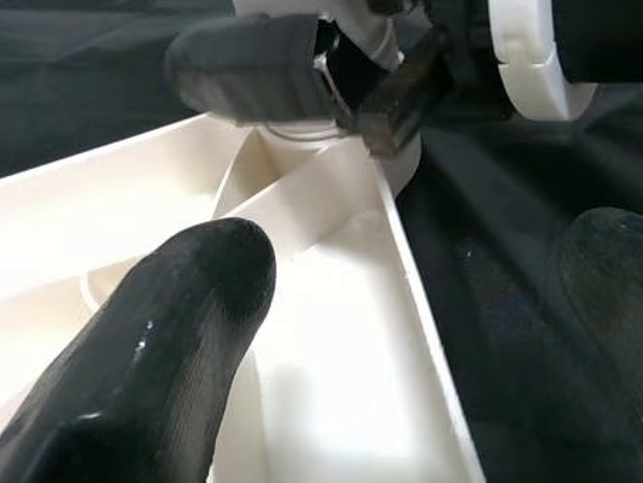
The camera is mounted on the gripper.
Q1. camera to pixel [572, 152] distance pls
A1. Maybe 17.8 cm.

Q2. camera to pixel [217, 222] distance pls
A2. Maybe 9.3 cm.

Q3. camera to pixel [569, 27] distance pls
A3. Maybe 10.0 cm.

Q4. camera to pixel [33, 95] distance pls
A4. Maybe 26.3 cm.

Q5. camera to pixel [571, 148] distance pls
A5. Maybe 17.9 cm.

